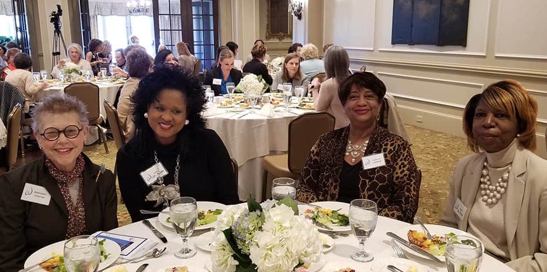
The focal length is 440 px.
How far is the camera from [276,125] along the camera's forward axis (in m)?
4.03

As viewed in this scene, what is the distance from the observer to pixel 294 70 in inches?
228

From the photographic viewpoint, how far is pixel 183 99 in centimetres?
213

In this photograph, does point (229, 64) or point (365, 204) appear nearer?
point (365, 204)

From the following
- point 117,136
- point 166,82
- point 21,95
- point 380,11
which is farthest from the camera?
point 380,11

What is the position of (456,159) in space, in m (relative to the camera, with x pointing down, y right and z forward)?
(0.30, 2.28, 5.42)

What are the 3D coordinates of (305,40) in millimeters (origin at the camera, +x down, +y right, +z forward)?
(-2134, 731, 9794)

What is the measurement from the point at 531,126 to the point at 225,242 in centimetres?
135

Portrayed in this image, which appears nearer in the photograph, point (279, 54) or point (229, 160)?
point (229, 160)

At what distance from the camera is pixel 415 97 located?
24.4 ft

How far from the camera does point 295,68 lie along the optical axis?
5763mm

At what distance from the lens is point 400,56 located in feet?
25.1

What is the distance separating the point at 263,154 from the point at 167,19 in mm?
8612

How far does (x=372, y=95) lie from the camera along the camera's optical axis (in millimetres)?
2222

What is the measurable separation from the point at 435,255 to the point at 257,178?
108 inches

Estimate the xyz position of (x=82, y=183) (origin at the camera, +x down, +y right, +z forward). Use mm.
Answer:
(197, -795, 1835)

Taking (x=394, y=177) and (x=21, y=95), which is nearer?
(x=394, y=177)

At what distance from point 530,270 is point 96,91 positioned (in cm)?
555

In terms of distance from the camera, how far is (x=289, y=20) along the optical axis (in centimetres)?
1195

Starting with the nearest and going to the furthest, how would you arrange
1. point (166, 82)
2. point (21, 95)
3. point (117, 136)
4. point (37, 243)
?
point (37, 243) → point (166, 82) → point (117, 136) → point (21, 95)

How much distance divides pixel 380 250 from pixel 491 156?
0.67 metres

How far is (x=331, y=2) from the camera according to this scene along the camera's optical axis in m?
9.28

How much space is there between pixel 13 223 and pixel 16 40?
10.5 m
